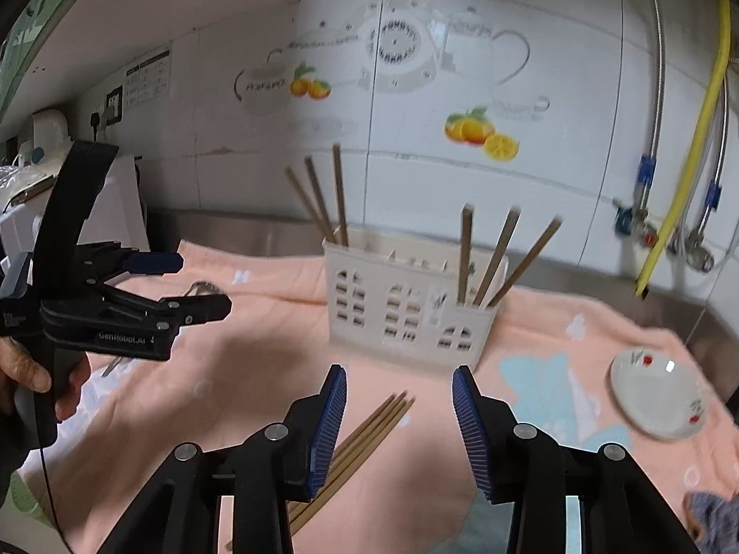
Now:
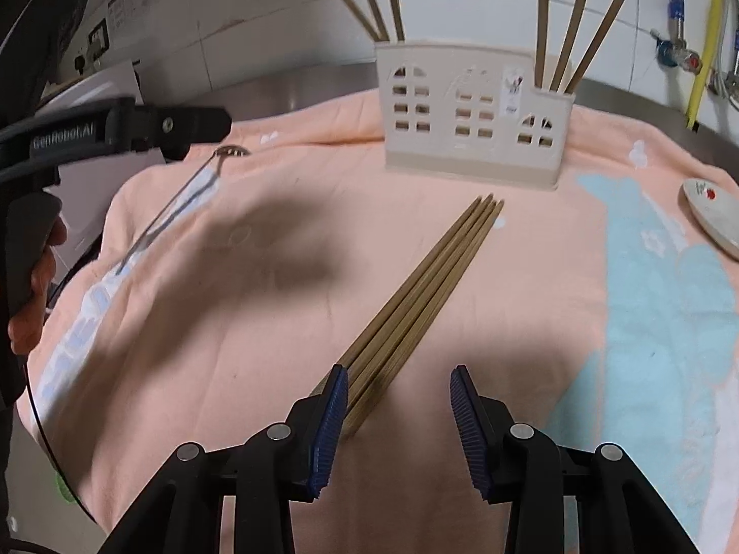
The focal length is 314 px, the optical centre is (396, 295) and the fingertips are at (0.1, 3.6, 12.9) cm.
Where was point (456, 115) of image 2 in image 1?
[386, 319]
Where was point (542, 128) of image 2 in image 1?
[461, 336]
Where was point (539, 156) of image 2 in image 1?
[457, 356]
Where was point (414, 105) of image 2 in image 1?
[352, 303]
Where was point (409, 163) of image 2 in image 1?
[347, 345]
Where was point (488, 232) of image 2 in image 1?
[391, 430]
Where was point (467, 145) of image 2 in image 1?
[393, 343]
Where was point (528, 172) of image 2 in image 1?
[447, 368]
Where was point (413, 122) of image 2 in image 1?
[350, 316]
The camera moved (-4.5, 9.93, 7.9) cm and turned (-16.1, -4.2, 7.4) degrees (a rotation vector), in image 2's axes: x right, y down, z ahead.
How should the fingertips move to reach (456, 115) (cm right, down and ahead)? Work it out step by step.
Same point in image 1: (386, 319)
Lens distortion: too large to triangulate
Depth ≈ 25.6 cm
Right of the camera ≈ 5.6 cm
Down from the camera ≈ -16.9 cm
From the fingertips = (right, down, depth) - fingertips = (5.6, -16.9, 25.6) - (0.1, 3.6, 12.9) = (5.5, -20.5, 12.7) cm
Between the fingers? no
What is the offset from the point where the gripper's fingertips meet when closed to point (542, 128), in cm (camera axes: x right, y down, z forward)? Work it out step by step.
Same point in image 1: (461, 336)
Lens distortion: too large to triangulate
Depth ≈ 24.4 cm
Right of the camera ≈ 13.8 cm
Down from the camera ≈ -15.9 cm
From the fingertips = (right, down, depth) - fingertips = (13.8, -15.9, 24.4) - (0.1, 3.6, 12.9) = (13.7, -19.5, 11.5) cm
Between the fingers? no
